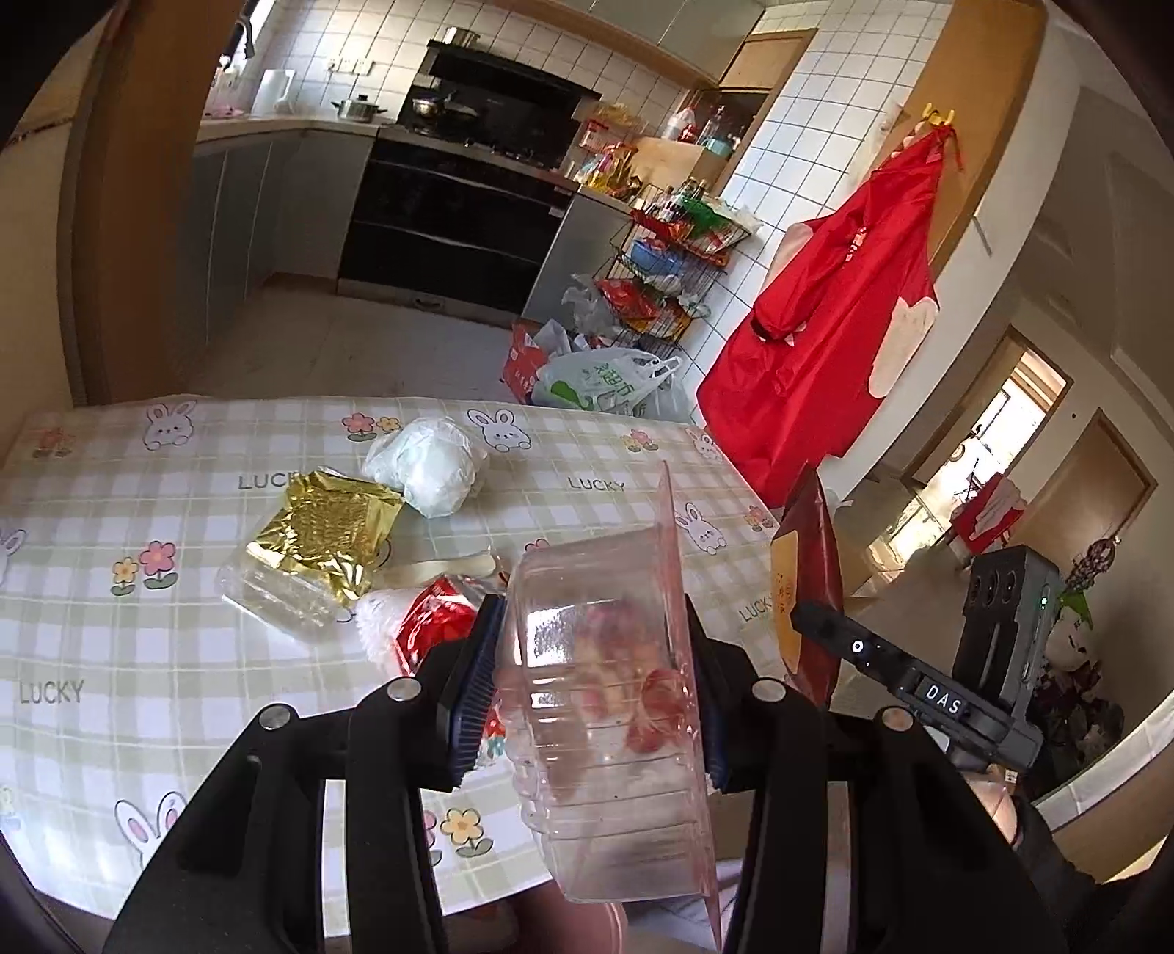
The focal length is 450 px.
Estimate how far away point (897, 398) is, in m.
1.009
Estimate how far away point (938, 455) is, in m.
3.540
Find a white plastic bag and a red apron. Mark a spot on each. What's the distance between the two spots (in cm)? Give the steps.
White plastic bag: pixel (430, 461), depth ≈ 40.7 cm
Red apron: pixel (829, 336), depth ≈ 78.6 cm
Gap in the image plane ≈ 70.3 cm
Depth gap = 78.6 - 40.7 = 37.9 cm
Straight-line distance = sqrt(gap in the image plane^2 + depth gap^2) = sqrt(70.3^2 + 37.9^2) = 79.9 cm
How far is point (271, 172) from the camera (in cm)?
98.6
